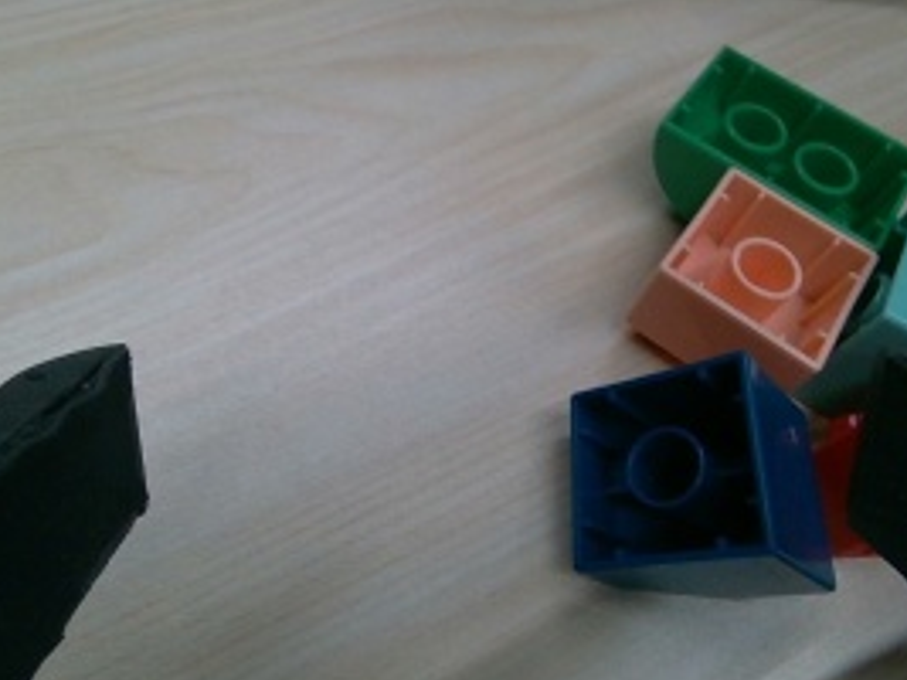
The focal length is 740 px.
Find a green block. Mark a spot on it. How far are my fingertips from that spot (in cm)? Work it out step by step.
Where the fingertips would meet: at (490, 385), depth ≈ 11.4 cm
Green block: at (786, 161), depth ≈ 15.9 cm
Ahead = object depth - fingertip depth = 15.9 - 11.4 = 4.5 cm
Right of the fingertips ≈ 6.8 cm
Down from the fingertips ≈ -4.5 cm
Straight-line distance = √(ahead² + right² + down²) = √(4.5² + 6.8² + (-4.5)²) = 9.3 cm
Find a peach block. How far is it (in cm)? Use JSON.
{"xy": [759, 277], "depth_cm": 14.1}
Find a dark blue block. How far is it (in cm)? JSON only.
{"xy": [691, 474], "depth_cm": 11.8}
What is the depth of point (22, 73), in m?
0.167
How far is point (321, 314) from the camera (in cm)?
14.6
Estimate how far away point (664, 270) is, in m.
0.130
